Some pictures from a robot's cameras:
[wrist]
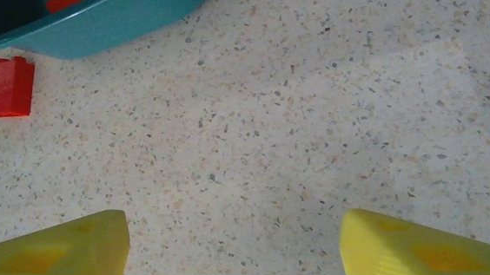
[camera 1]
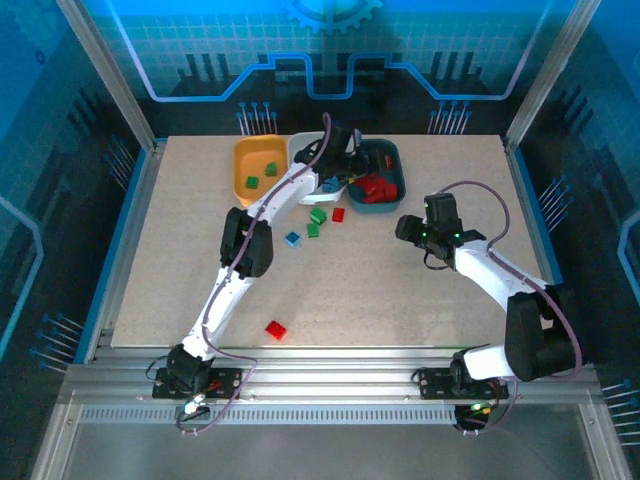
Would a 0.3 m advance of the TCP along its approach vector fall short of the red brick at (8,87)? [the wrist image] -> No.
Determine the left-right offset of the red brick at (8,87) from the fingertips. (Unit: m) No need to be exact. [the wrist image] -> left 0.16
